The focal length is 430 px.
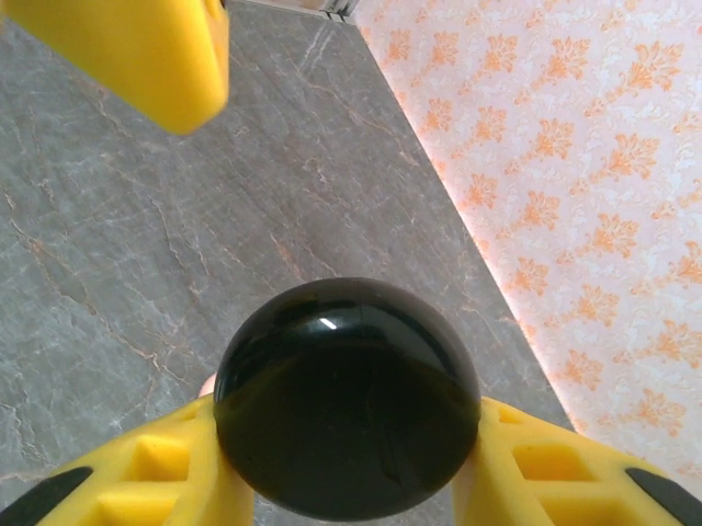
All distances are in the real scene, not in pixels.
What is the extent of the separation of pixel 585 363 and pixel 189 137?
567mm

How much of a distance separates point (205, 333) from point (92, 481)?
1.064 feet

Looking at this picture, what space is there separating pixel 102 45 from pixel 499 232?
0.60 m

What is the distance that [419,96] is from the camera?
693 mm

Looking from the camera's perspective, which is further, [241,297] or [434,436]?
[241,297]

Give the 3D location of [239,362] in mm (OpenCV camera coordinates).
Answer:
(-20, 18, 74)

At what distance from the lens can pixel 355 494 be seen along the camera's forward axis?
0.08 metres

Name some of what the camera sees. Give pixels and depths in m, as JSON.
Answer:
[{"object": "glossy black charging case", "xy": [346, 396], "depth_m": 0.071}]

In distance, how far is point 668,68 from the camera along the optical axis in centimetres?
45.4

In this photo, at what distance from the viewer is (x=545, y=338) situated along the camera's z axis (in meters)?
0.61

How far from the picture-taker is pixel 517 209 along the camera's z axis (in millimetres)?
606

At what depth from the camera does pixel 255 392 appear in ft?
0.24

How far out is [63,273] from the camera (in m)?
0.33

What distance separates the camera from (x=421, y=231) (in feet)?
1.91

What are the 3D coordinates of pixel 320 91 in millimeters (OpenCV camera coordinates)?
(-49, -236, 601)

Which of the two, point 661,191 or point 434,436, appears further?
point 661,191

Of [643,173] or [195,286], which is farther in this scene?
[643,173]

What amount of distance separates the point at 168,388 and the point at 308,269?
0.18 metres
